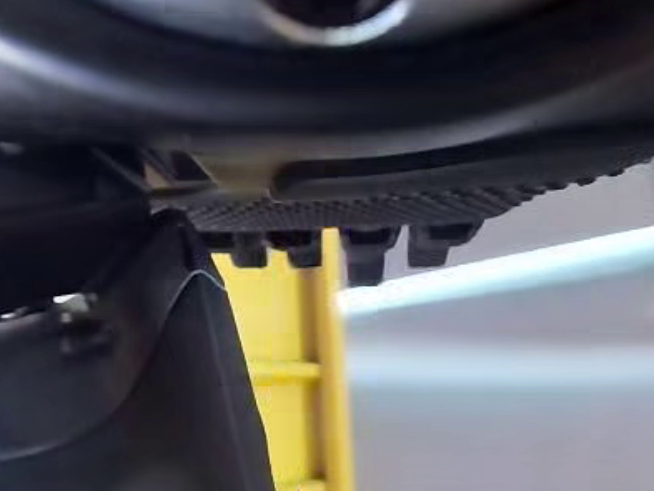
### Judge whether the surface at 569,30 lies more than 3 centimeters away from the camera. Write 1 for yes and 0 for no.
1

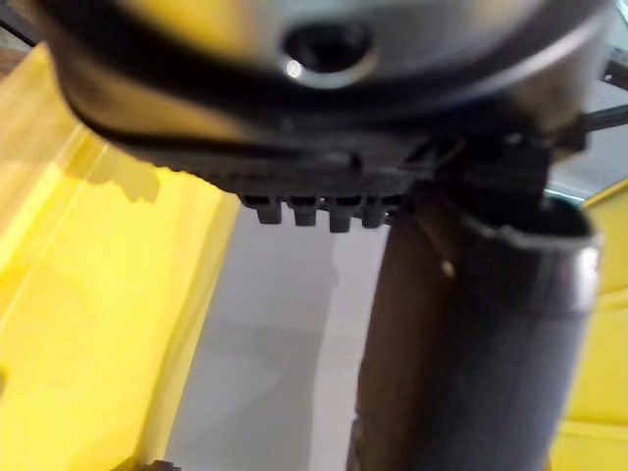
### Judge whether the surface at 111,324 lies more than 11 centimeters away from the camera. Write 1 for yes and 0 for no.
0

